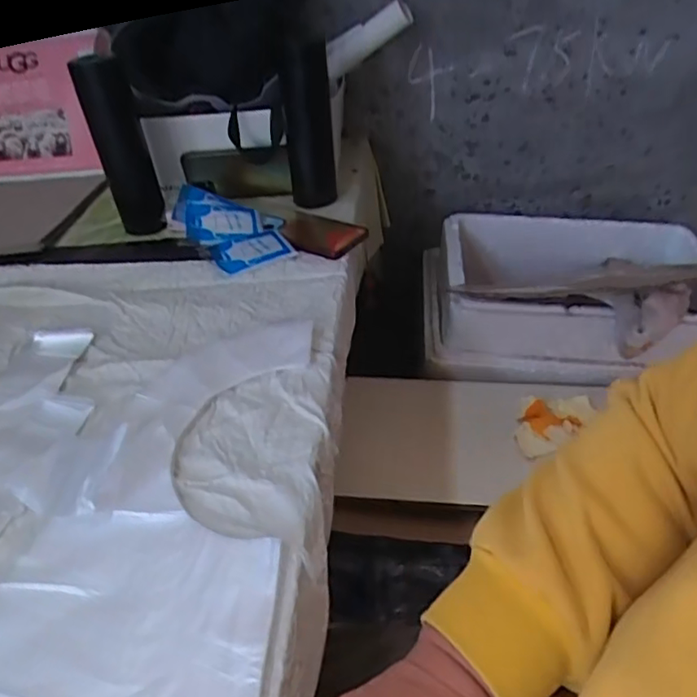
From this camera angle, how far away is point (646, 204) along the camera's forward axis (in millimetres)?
1043

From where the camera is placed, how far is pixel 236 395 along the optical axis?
1.831ft

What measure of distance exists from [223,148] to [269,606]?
605mm

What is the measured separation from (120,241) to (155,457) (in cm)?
42.1

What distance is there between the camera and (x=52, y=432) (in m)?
0.535

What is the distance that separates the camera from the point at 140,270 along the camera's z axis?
721mm

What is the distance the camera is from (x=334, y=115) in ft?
2.764

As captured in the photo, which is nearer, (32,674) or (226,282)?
(32,674)

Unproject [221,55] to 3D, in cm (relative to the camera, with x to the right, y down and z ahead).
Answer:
(-16.6, -38.4, 80.2)

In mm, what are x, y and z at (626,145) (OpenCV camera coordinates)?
(449, -328, 986)

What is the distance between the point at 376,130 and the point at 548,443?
1.786ft

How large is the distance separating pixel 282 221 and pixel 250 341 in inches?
9.19

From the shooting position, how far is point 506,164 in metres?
1.008

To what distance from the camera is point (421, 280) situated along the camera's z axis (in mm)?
1070

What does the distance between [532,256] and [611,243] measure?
0.429ft

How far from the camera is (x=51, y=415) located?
547 mm

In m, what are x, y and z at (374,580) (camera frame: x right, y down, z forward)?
(0.032, 0.281, 0.739)

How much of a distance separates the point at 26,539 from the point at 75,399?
0.477 ft

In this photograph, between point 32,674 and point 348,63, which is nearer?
point 32,674

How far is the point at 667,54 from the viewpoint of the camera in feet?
2.811

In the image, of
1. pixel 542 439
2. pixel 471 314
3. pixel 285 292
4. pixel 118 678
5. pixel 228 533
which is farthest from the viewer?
pixel 471 314

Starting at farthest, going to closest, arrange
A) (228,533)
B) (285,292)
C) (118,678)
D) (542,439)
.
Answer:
(542,439), (285,292), (228,533), (118,678)

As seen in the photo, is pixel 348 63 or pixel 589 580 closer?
pixel 589 580
